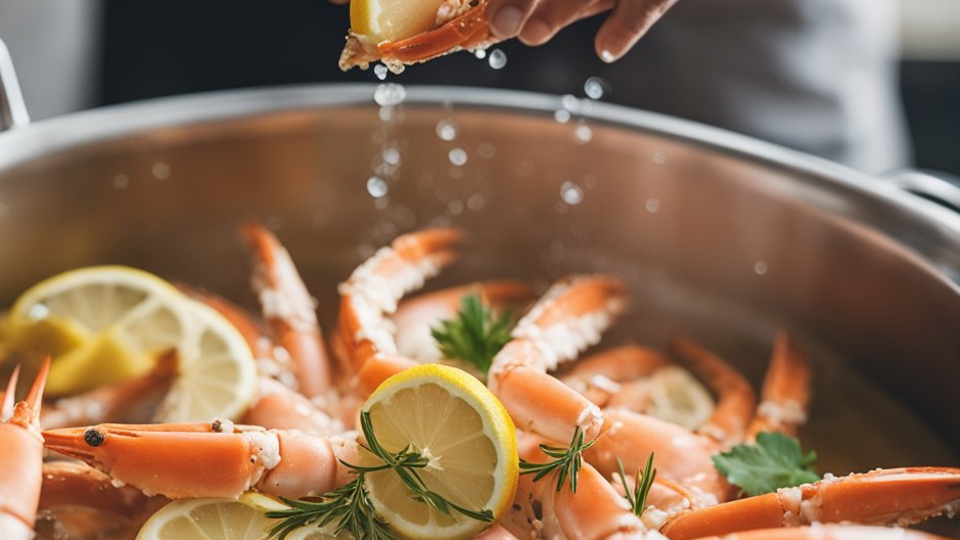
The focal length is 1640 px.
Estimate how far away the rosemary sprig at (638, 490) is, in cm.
57.8
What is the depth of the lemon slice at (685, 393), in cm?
71.6
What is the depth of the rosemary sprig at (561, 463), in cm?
57.5
